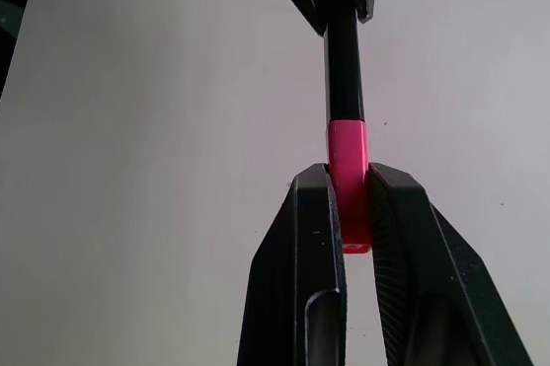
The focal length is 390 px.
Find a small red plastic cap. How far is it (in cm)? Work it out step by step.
Location: (348, 146)
Edges: (347, 120), (351, 253)
Span in the image = sqrt((351 - 347)^2 + (253 - 120)^2) = 133 px
True span ≈ 3.4 cm
Distance = focal length * true span / span in the image = 390 * 3.4 / 133 = 10.0 cm
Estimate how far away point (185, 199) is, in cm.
17.5
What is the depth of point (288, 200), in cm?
7.8
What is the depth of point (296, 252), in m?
0.065
